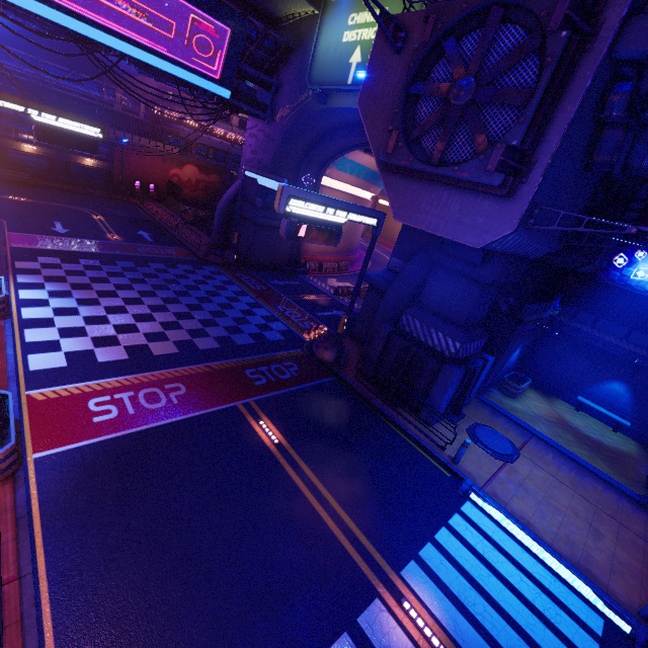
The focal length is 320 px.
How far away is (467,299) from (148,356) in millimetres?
12600

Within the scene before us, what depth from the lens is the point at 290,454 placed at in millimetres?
10172

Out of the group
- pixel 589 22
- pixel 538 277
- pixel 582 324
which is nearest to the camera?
pixel 589 22

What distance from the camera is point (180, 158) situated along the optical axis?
4084 centimetres

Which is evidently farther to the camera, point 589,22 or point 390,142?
point 390,142

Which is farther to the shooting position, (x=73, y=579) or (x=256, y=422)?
(x=256, y=422)

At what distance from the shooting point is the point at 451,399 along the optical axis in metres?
14.0

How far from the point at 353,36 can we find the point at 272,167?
986 centimetres

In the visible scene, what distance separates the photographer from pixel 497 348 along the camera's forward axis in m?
16.1

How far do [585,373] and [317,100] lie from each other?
22823 millimetres

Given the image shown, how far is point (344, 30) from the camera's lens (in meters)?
17.9

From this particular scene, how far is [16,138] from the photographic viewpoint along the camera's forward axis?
3188 cm

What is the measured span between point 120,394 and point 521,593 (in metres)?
12.6

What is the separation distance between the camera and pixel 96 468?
8.02 meters

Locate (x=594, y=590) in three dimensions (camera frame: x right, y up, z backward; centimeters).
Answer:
(722, -711, -863)

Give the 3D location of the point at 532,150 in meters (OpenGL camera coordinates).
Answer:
(5.17, 4.32, -8.05)

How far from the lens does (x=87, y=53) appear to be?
1672 centimetres

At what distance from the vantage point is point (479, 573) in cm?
837

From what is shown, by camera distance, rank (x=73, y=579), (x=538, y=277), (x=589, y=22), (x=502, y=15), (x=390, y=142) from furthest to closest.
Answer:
(x=538, y=277)
(x=390, y=142)
(x=502, y=15)
(x=589, y=22)
(x=73, y=579)

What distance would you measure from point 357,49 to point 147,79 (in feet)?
113

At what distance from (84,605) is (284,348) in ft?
37.1

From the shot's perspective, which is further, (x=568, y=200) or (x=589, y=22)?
(x=568, y=200)

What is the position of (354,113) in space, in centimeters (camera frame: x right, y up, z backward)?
(189, 1285, -1981)
